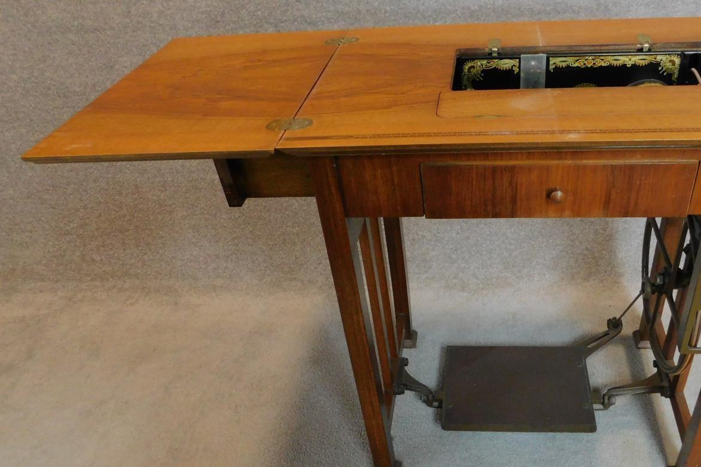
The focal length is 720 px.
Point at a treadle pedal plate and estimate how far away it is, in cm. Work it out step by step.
Pixel: (517, 389)
Edges: (444, 385), (591, 394)
Span in pixels = √((591 − 444)² + (394 − 385)²) = 147 px
Actual span ≈ 32.6 cm
Distance = focal length × actual span ÷ span in pixels = 720 × 32.6 ÷ 147 = 159.7 cm
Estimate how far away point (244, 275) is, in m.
1.990
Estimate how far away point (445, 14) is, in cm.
155.8
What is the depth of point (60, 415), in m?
1.673
